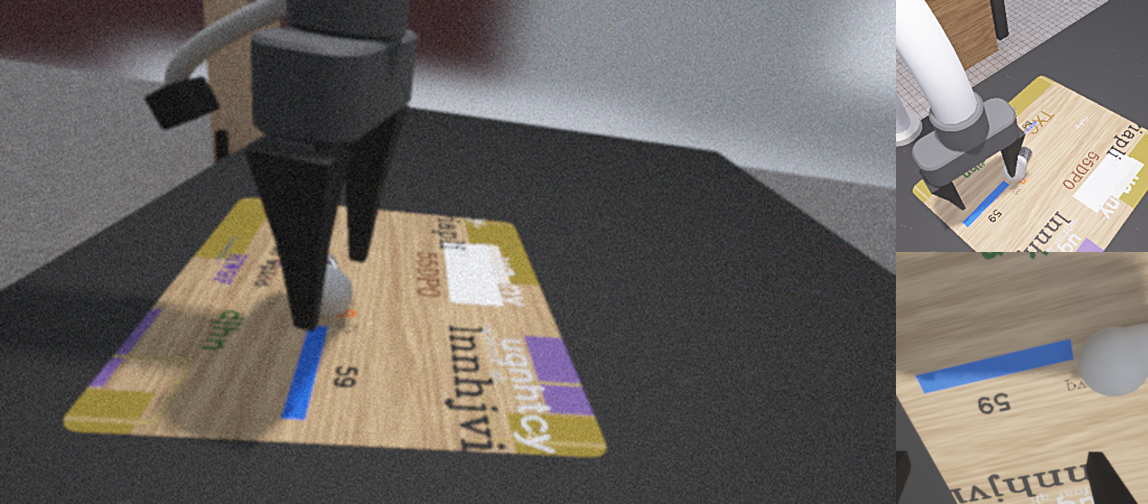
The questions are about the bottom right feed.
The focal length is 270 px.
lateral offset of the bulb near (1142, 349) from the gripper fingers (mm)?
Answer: 78 millimetres right.
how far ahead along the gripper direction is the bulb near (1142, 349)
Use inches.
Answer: Looks like 1.4 inches.
